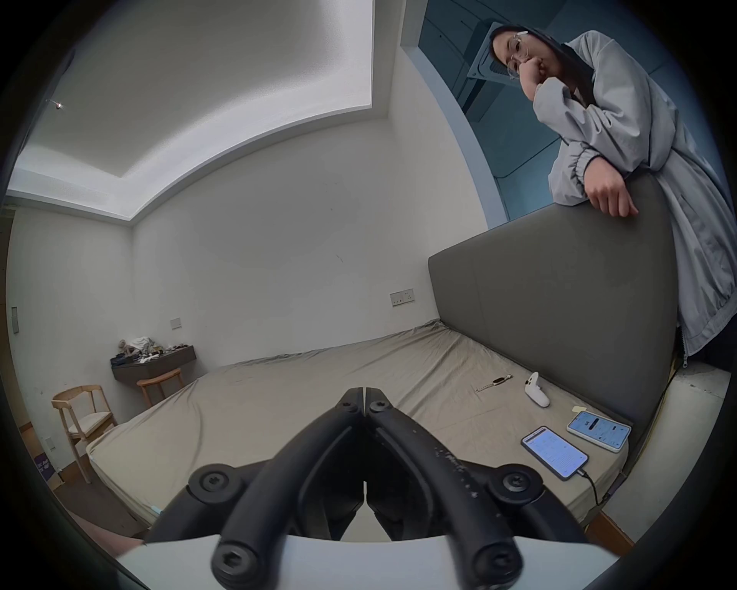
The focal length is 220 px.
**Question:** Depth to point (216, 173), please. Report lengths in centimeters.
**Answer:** 156.3

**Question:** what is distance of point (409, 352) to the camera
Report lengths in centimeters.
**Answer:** 115.4

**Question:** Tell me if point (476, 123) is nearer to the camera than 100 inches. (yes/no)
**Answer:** no

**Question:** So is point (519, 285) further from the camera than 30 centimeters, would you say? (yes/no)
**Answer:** yes

